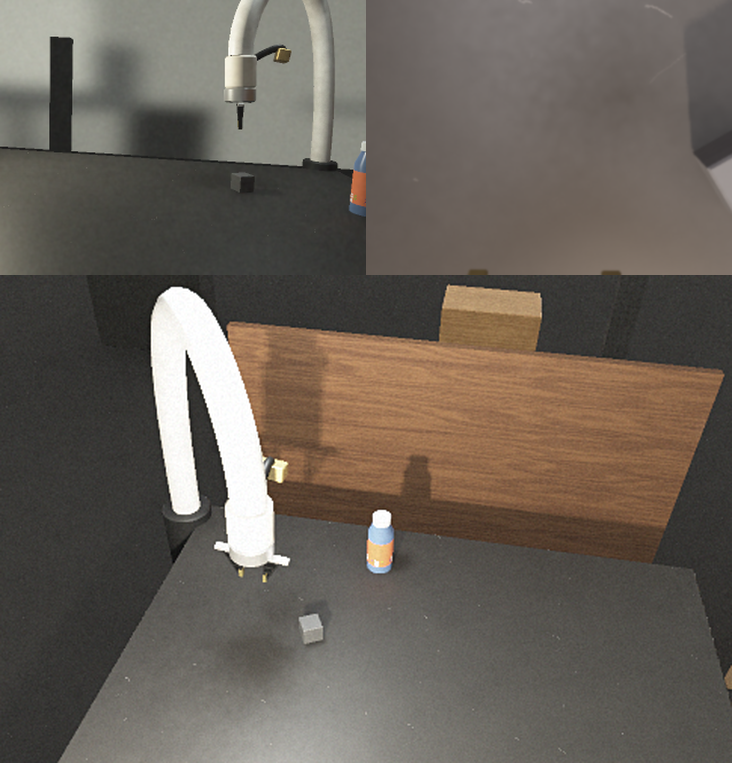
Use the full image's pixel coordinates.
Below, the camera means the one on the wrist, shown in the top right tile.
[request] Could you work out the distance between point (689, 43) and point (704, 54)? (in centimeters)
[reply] 0.9 cm
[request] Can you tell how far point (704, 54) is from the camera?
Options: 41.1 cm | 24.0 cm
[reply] 24.0 cm
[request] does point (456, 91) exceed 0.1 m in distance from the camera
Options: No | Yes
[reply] Yes
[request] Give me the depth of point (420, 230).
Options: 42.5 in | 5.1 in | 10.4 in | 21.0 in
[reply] 10.4 in
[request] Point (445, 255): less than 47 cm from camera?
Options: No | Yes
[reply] Yes
